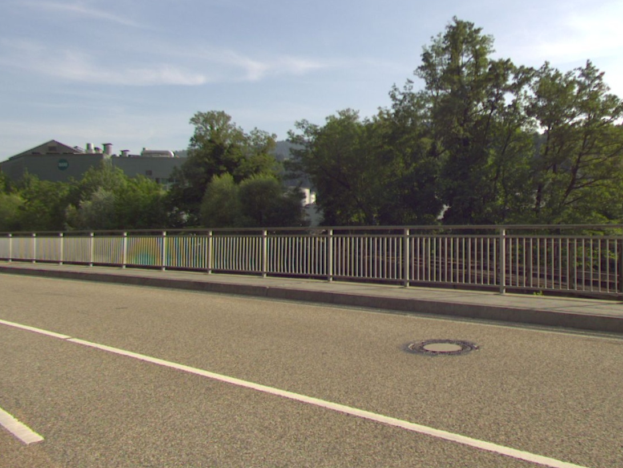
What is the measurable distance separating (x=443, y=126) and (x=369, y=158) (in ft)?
25.2

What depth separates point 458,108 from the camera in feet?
132

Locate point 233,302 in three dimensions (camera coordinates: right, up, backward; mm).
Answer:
(-1546, -1328, -11878)

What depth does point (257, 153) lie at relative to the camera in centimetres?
6250

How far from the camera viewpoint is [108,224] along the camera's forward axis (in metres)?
65.4

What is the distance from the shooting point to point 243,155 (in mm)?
66861

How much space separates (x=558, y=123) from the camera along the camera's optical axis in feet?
118

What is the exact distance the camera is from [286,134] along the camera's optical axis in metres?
45.0

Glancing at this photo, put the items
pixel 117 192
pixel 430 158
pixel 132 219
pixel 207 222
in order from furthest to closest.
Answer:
pixel 117 192 > pixel 132 219 > pixel 207 222 > pixel 430 158

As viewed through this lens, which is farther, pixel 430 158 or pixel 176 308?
pixel 430 158

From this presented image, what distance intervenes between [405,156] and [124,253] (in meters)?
29.5

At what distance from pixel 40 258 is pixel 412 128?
33.9 meters

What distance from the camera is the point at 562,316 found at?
7439 mm

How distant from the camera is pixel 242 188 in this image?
50.5 m

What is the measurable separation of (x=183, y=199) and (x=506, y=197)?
36.5m

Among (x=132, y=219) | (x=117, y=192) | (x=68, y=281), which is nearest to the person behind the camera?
(x=68, y=281)

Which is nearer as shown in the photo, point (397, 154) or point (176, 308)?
point (176, 308)

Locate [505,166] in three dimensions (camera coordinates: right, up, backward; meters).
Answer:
(13.58, 4.58, -38.45)

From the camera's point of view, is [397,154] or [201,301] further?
[397,154]

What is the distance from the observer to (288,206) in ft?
164

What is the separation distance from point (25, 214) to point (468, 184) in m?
67.9

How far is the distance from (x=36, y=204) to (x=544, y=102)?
67739 millimetres

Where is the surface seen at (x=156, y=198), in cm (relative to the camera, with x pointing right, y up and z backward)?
(-1627, 369, -6351)
